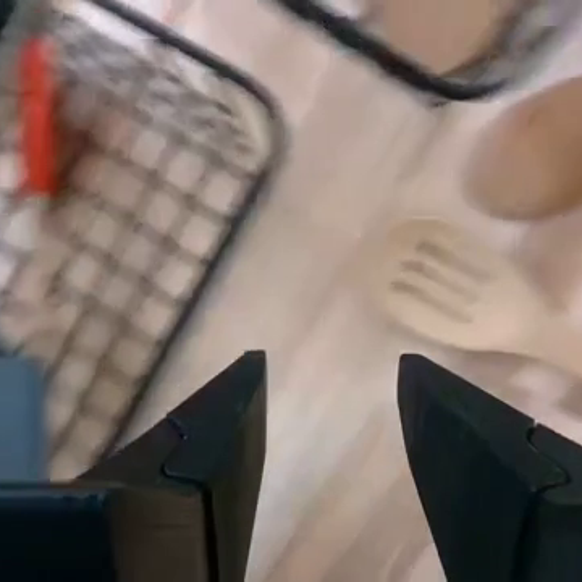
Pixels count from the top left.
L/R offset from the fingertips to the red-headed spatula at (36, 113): 148 mm to the left
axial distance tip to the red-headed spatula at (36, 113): 204 mm
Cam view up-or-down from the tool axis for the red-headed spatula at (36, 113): up
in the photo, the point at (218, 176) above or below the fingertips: above
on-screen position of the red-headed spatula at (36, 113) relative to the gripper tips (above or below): above
